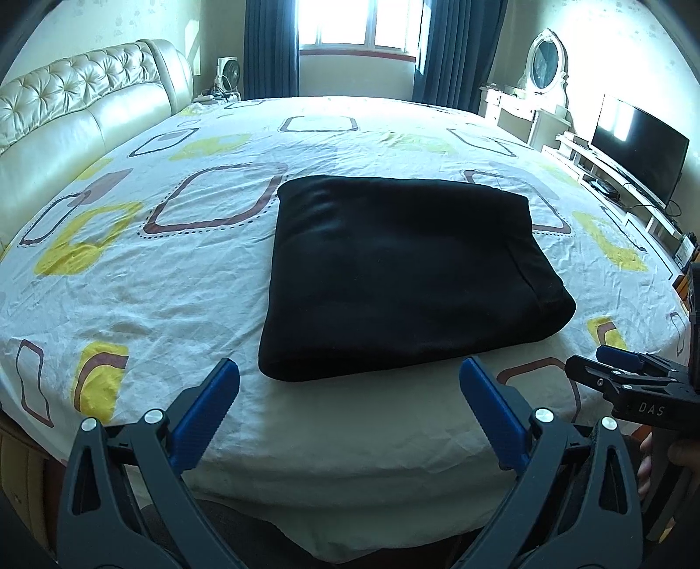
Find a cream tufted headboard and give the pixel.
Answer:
(79, 104)

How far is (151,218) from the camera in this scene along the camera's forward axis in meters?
0.343

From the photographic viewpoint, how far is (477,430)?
0.520 feet

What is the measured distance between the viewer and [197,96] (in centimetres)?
131.8

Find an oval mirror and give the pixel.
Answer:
[547,65]

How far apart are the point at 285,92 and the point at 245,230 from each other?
9.047 feet

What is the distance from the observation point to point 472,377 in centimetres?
9.6

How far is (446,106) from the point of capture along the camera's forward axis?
95.17 inches

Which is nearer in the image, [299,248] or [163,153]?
[299,248]

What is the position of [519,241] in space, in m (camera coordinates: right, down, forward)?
(0.178, -0.045, 0.241)

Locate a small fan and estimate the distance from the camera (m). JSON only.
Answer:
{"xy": [227, 73], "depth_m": 1.695}

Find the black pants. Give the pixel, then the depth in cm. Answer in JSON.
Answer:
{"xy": [402, 272], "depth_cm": 20.7}

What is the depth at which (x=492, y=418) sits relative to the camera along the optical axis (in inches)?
2.96

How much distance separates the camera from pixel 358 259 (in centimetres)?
20.9

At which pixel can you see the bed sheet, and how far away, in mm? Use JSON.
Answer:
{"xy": [175, 272], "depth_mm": 254}

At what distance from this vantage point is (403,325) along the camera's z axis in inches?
6.92

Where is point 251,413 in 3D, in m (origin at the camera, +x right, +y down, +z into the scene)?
(-0.065, 0.087, 0.158)

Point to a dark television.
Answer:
(638, 148)

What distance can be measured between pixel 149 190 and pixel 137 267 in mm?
269

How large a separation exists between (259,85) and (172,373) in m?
2.990

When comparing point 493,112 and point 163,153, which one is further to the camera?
point 493,112

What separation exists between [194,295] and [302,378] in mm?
139

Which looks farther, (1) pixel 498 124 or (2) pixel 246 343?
(1) pixel 498 124
